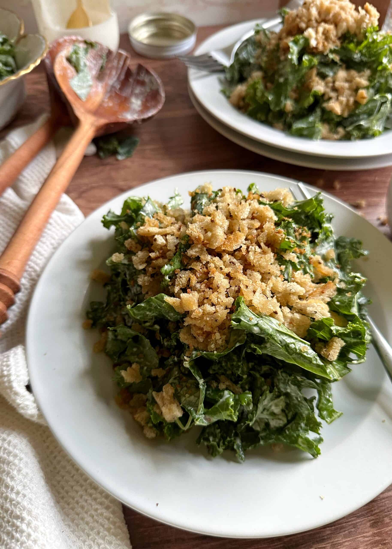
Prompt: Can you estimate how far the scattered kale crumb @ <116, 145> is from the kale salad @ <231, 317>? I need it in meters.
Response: 0.246 metres

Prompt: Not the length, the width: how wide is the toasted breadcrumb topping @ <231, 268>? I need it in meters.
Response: 0.101 metres

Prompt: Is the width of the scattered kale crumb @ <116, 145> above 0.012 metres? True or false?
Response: True

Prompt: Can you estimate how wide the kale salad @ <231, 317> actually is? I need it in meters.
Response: 0.185 metres

